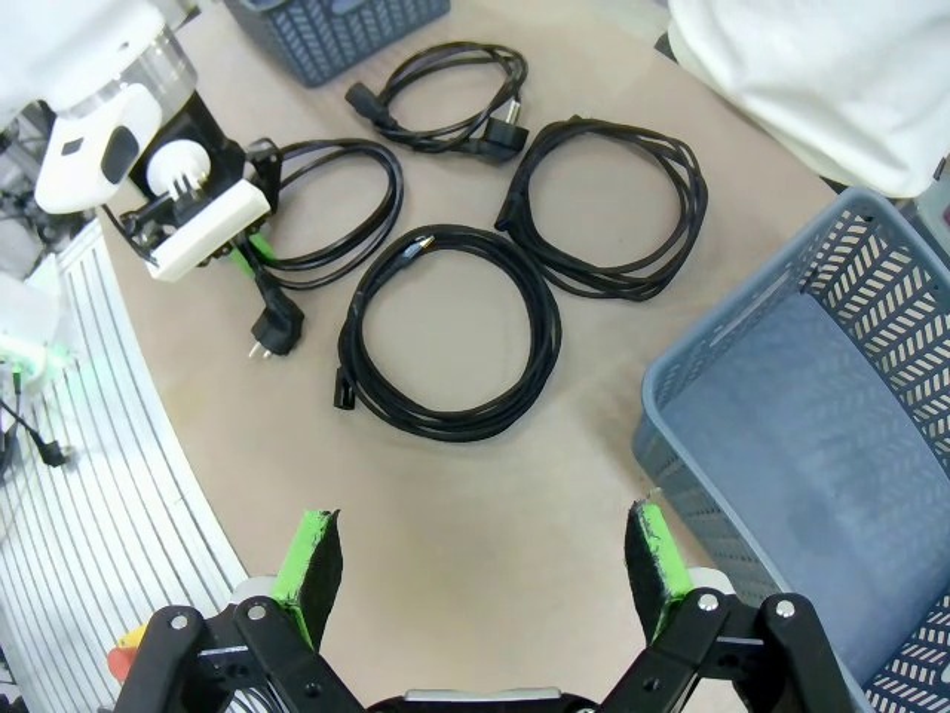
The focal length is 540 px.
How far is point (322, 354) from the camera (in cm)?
41.6
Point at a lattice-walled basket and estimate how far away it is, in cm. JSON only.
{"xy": [793, 434], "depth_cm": 34.3}
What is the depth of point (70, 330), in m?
0.64
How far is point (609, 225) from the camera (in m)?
0.41
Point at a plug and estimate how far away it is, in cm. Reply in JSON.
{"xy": [278, 327], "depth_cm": 40.1}
